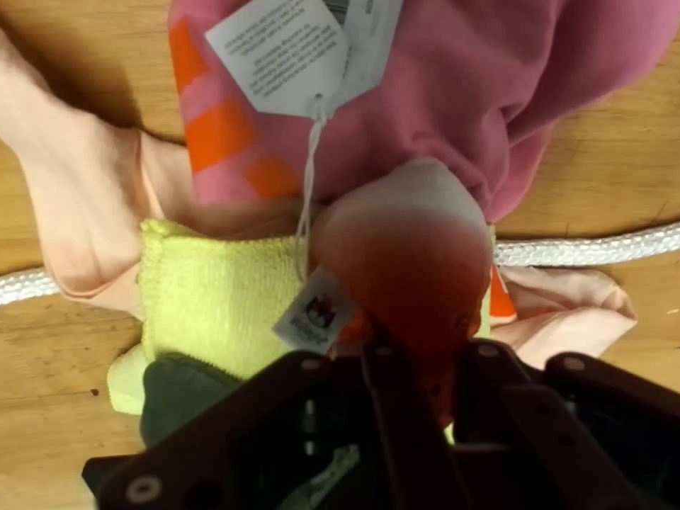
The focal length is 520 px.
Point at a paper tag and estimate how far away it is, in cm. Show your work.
Pixel: (317, 316)
Edges: (294, 299), (341, 331)
Span in pixels = √((341 - 294)² + (331 - 299)²) = 57 px
Actual span ≈ 1.7 cm
Depth = focal length · actual span / span in pixels = 520 · 1.7 / 57 = 15.5 cm
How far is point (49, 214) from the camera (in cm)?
21.9
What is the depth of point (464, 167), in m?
0.18
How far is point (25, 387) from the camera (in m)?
0.32
